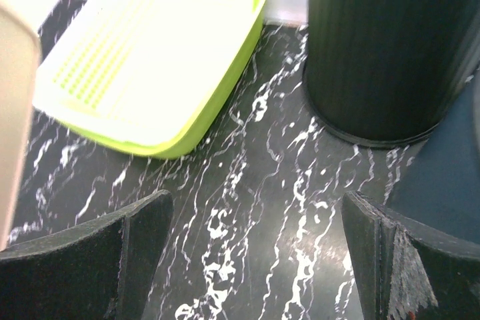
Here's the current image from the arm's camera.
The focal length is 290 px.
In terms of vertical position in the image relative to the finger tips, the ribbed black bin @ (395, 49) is further up.
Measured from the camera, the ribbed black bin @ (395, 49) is 0.261 m away.
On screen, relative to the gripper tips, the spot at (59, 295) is lower.
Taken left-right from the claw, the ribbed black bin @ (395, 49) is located 0.123 m to the right.
